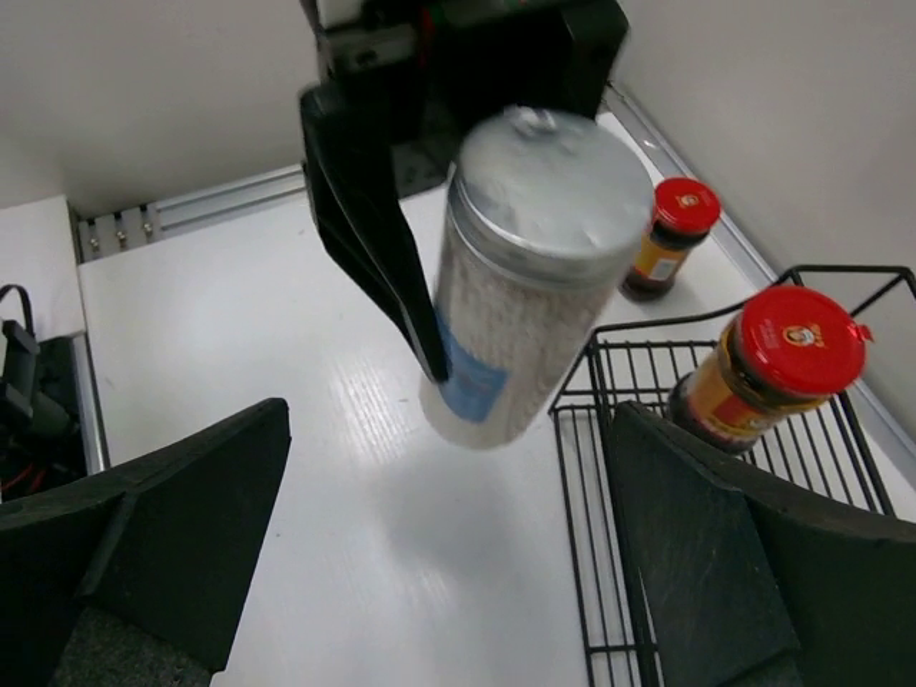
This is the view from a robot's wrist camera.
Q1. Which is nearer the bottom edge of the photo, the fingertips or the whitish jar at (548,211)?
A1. The fingertips

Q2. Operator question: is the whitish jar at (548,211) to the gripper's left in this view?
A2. No

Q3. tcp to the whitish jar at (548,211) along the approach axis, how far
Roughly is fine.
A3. Around 5 cm

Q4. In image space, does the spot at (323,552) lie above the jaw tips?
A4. No

